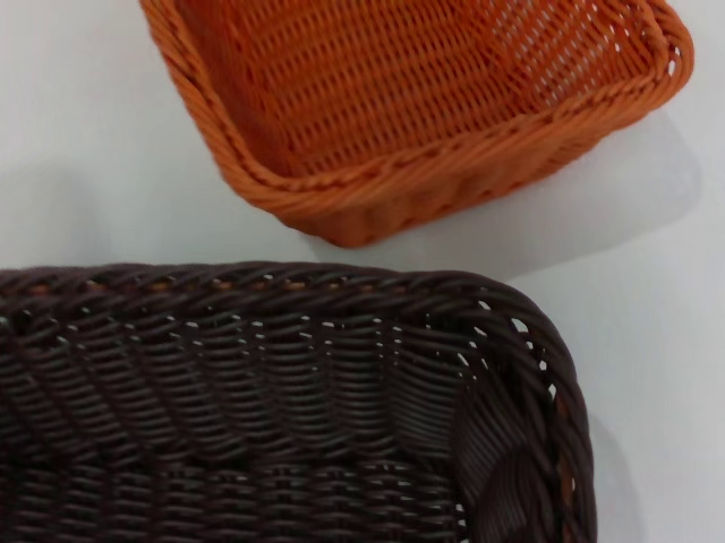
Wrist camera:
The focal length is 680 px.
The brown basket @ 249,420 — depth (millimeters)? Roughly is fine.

271

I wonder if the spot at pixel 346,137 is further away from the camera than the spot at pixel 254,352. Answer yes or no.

yes

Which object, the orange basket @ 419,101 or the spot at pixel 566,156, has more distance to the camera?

orange basket @ 419,101

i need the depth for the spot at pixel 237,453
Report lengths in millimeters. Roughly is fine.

282

